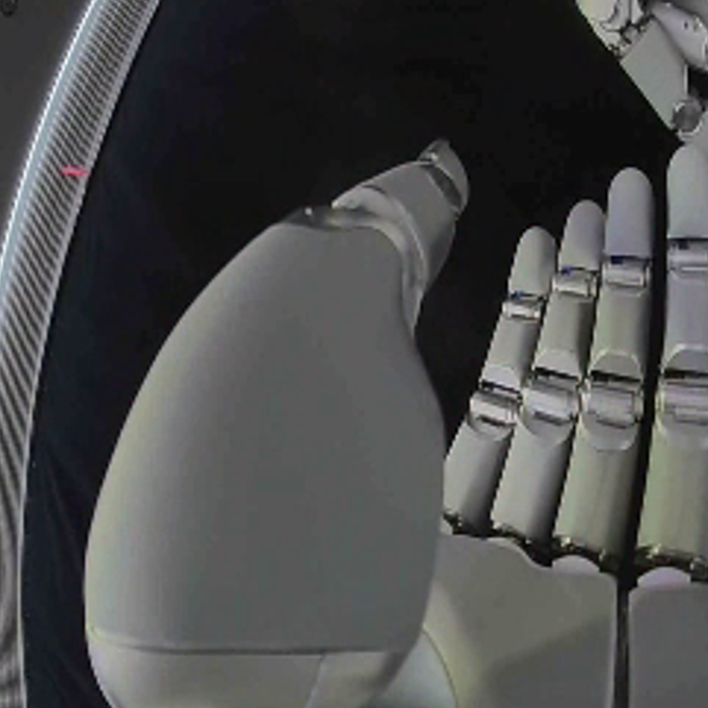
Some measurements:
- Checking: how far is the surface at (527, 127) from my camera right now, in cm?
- around 58.9 centimeters
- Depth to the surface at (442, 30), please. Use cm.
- around 67.7 centimeters
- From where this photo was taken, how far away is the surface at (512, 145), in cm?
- around 59.7 centimeters
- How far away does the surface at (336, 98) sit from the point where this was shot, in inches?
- around 29.9 inches
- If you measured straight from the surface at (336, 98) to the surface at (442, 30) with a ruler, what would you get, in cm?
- around 24.5 centimeters
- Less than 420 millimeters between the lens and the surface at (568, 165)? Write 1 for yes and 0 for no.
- 0
